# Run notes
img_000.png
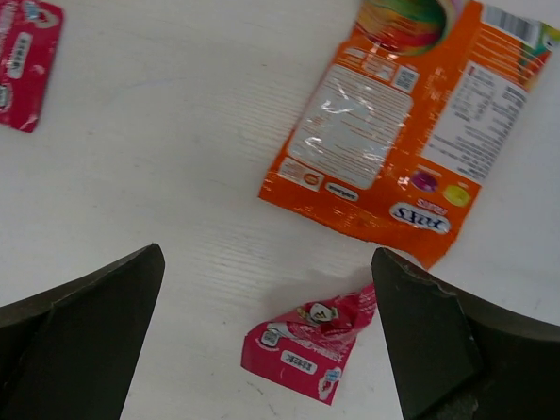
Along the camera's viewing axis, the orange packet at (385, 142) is 22.4 cm out.
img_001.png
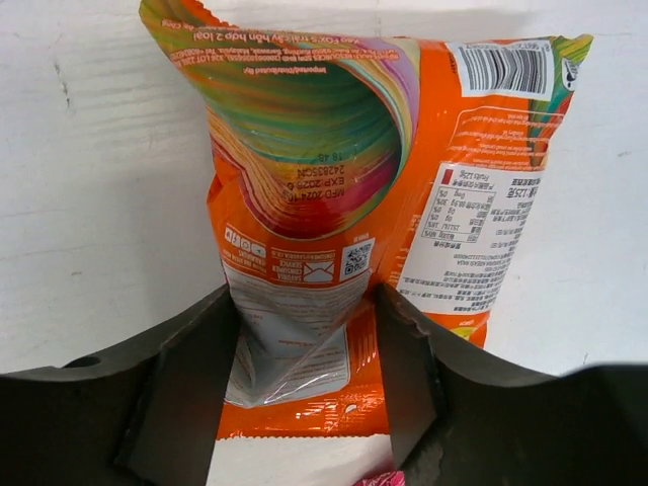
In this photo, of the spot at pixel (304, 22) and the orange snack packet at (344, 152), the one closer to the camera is the orange snack packet at (344, 152).
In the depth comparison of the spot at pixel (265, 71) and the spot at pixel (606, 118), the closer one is the spot at pixel (265, 71).
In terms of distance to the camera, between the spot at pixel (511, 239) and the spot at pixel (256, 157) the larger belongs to the spot at pixel (511, 239).
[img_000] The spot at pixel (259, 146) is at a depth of 25.7 cm.
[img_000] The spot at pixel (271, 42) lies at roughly 24.6 cm from the camera.
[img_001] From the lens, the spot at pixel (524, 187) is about 13.1 cm away.
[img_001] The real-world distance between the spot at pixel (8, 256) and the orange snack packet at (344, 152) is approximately 11.4 cm.
